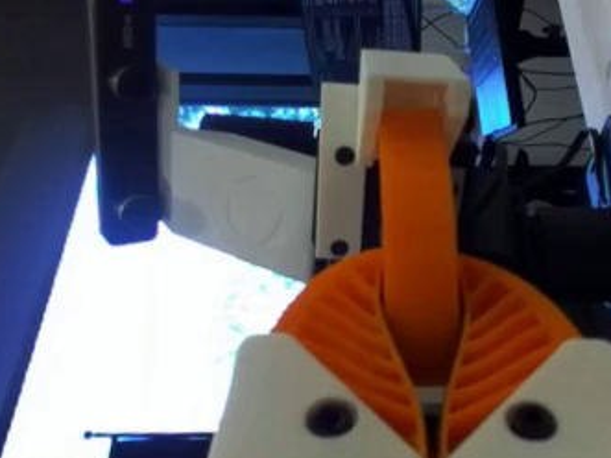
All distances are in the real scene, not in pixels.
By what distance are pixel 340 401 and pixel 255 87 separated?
2878mm

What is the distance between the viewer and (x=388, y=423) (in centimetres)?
11.6

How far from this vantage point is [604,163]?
457mm

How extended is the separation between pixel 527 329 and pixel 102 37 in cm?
21.0

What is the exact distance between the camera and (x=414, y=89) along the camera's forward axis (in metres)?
0.16

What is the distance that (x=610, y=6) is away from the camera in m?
0.48

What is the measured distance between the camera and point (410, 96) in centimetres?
16.3

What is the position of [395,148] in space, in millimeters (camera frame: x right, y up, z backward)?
(21, 19, -158)

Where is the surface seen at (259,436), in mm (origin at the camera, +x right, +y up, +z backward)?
(-7, -34, -114)

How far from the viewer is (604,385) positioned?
0.372ft

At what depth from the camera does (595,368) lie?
0.385 ft

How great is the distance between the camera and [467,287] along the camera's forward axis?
0.14 metres

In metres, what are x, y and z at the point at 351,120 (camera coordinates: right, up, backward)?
(0.016, 0.036, -0.224)

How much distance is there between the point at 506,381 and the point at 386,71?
0.268 ft

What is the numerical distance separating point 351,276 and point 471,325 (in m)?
0.03

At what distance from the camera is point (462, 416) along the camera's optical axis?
117mm
